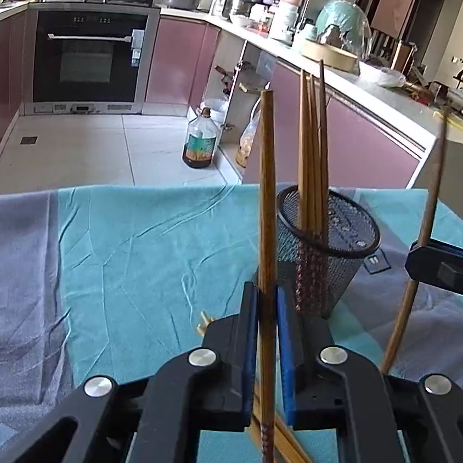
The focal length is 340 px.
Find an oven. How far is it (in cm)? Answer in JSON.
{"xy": [91, 52], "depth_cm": 185.1}
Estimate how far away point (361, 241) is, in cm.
27.9
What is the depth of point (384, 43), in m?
3.377
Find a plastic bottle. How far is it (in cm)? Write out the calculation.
Position in the image: (201, 136)
Opposite edges: (196, 168), (207, 107)
Span in pixels = √((207 - 196)² + (168 - 107)²) = 62 px
Real span ≈ 34.6 cm
Depth = focal length · real span / span in pixels = 340 · 34.6 / 62 = 189.7 cm
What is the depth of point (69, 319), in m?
0.219
